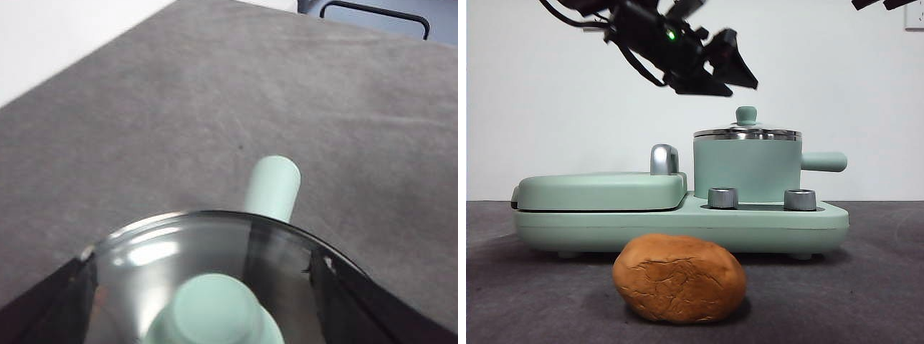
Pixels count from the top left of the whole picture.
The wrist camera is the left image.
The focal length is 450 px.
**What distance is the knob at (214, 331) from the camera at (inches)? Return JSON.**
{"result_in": 5.6}

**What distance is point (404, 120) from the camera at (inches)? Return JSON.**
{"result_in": 21.4}

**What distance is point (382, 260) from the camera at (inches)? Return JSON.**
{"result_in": 15.5}

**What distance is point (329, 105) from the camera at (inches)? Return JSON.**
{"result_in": 22.1}

